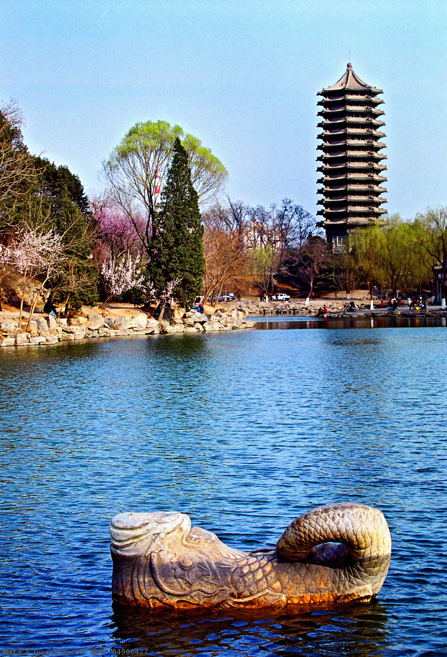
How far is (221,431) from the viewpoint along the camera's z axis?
13546 mm

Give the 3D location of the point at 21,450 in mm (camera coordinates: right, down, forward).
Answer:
(-3401, 2049, 11856)

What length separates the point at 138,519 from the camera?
5559 mm

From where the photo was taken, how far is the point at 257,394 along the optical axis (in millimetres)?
18405

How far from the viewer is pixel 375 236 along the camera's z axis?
78.4 m

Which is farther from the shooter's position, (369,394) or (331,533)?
(369,394)

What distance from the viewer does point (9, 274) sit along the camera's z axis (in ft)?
130

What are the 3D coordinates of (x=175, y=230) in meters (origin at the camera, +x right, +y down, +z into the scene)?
(-3.33, -6.77, 48.66)

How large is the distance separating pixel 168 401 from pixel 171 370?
22.8ft

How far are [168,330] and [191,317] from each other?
2847 millimetres

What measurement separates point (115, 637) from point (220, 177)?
51.9 meters

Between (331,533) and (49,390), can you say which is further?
(49,390)

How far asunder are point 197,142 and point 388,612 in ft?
166

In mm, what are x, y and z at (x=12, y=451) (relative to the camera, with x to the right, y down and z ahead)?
(-3512, 2054, 11739)

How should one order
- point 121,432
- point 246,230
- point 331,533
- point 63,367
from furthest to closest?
point 246,230, point 63,367, point 121,432, point 331,533

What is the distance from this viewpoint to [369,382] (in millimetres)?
20275

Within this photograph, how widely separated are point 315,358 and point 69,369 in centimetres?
974

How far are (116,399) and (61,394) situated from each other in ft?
5.64

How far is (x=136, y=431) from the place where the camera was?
13.6 meters

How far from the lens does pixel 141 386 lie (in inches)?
801

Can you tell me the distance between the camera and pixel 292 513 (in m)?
8.16

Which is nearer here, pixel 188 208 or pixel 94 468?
pixel 94 468

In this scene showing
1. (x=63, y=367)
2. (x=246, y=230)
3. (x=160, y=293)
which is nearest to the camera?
(x=63, y=367)
